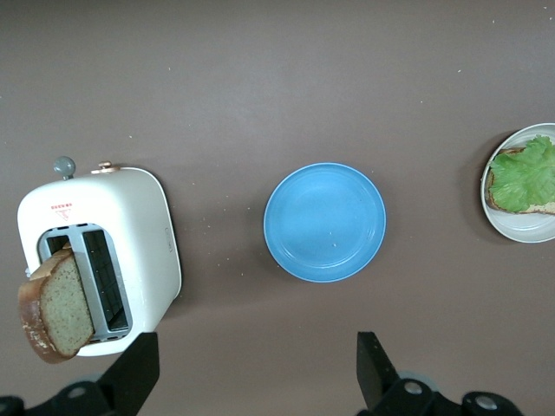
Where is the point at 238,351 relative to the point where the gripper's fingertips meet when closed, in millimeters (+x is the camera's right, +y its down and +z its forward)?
(-64, 189, 436)

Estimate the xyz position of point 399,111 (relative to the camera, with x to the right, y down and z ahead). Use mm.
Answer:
(190, -160, 535)

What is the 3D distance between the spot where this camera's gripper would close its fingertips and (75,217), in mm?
316

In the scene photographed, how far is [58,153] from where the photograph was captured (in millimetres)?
521

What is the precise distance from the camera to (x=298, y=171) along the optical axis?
0.525 metres

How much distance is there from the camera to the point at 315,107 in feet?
1.732

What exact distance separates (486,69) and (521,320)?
17.78 inches

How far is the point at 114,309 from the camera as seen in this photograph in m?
0.438

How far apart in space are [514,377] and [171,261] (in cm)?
67.3

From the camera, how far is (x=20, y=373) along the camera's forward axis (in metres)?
0.590

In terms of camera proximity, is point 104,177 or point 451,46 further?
point 451,46

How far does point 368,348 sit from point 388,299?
1.644ft

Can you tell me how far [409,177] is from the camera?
556 mm

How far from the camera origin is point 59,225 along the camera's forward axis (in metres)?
0.382

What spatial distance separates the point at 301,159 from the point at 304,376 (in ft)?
1.294

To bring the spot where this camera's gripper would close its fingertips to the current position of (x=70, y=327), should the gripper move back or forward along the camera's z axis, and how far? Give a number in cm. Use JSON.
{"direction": "forward", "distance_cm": 20.6}

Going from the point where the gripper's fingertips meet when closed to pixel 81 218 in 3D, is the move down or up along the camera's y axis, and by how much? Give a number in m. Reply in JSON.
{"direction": "up", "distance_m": 0.054}

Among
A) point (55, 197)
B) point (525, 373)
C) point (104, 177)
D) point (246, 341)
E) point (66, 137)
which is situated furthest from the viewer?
point (525, 373)

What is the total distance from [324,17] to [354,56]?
0.238ft

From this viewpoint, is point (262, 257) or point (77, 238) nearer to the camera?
point (77, 238)

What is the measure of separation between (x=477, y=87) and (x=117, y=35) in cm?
56.2

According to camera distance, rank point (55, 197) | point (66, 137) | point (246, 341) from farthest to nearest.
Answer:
point (246, 341) → point (66, 137) → point (55, 197)

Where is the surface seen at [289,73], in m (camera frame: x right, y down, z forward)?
(0.014, -0.213, 0.516)

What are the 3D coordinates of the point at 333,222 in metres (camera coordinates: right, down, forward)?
(0.088, 0.018, 0.557)

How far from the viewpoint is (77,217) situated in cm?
38.1

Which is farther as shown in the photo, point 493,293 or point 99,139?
point 493,293

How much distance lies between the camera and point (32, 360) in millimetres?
587
